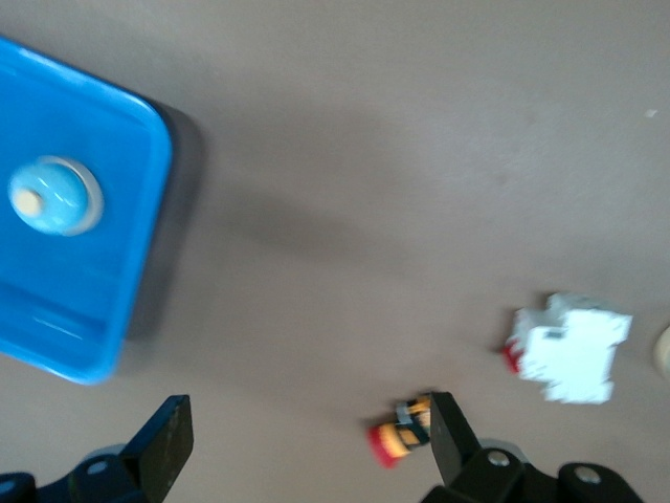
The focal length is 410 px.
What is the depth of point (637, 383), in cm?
34.0
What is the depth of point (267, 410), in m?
0.39
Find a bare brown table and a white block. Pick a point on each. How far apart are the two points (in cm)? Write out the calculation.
Bare brown table: pixel (419, 137), depth ≈ 30.5 cm
White block: pixel (571, 351), depth ≈ 30.3 cm
Gap across the image ≈ 19.8 cm
Depth gap = 30.5 − 30.3 = 0.2 cm
Total distance = √(gap across the image² + depth gap²) = √(19.8² + 0.2²) = 19.8 cm
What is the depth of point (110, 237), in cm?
35.5
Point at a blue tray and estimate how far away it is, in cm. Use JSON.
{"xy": [131, 257], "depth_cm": 32.4}
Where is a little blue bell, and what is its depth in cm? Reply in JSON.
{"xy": [52, 195], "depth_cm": 31.2}
